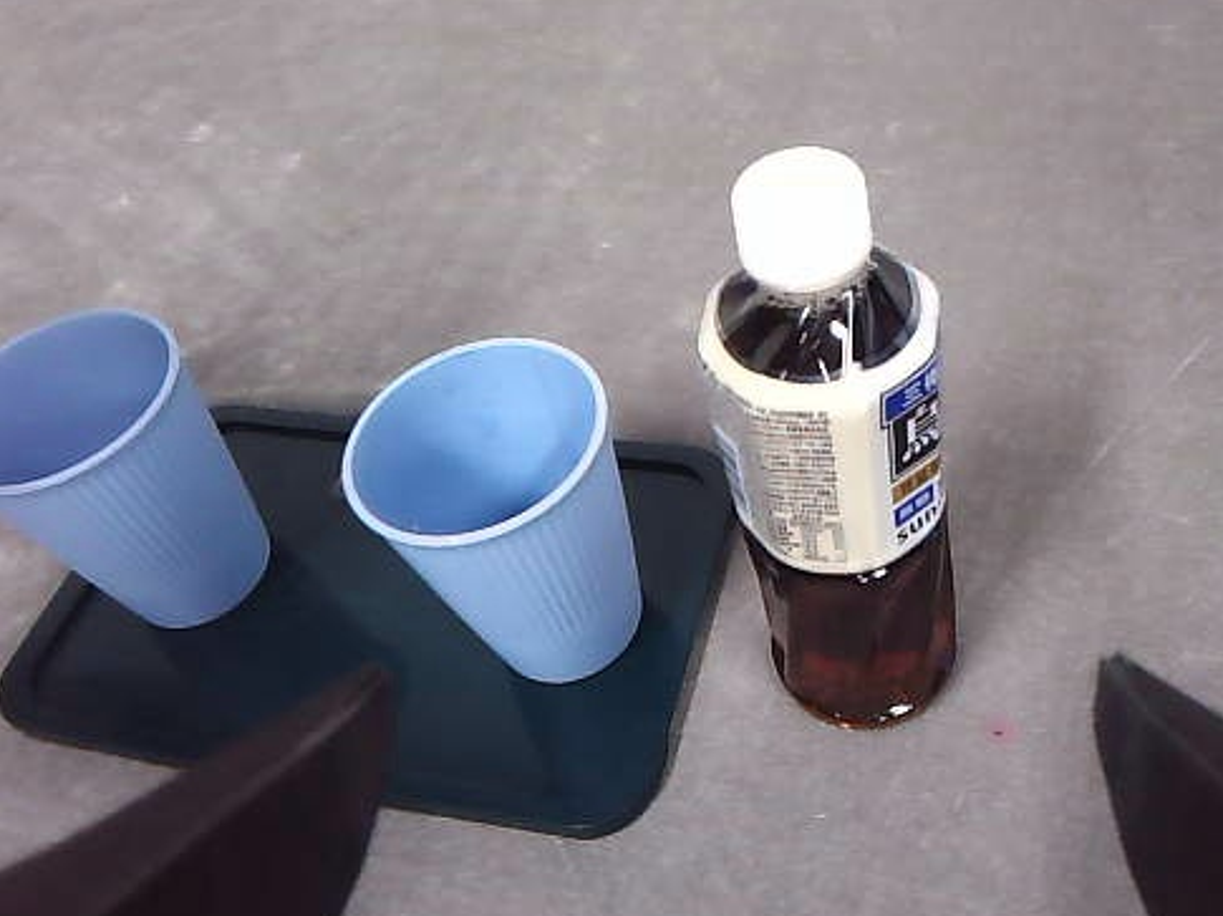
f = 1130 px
Ignore everything else; how wide is the bottle in inches? Leave out the unit.
=> 2.2
Can you see whether the dark tray or the label near column 833, row 465 is farther from the camera?
=> dark tray
